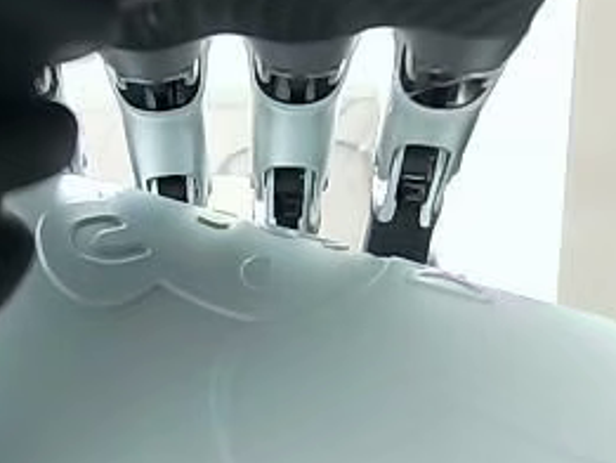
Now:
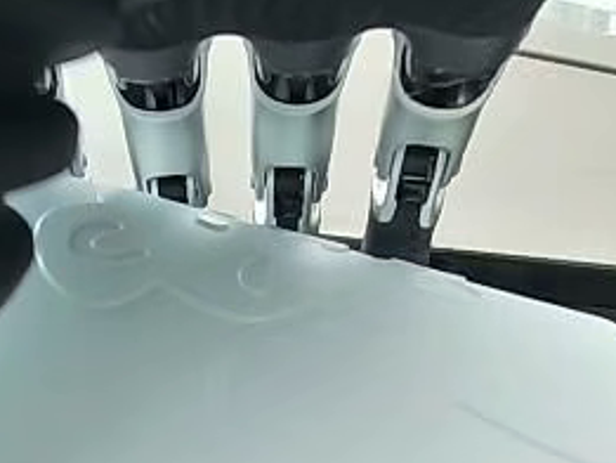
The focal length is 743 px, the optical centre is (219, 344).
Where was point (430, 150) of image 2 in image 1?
on the gripper
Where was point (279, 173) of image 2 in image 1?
on the gripper
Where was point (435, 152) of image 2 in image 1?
on the gripper
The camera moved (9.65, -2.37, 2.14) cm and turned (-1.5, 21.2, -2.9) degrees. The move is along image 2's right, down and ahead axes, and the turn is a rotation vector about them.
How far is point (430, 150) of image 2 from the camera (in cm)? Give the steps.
Same point in image 1: it moves with the camera, so can't triangulate
Estimated depth ~ 13.3 cm
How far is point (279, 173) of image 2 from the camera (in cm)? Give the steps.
Same point in image 1: it moves with the camera, so can't triangulate
Estimated depth ~ 15.8 cm
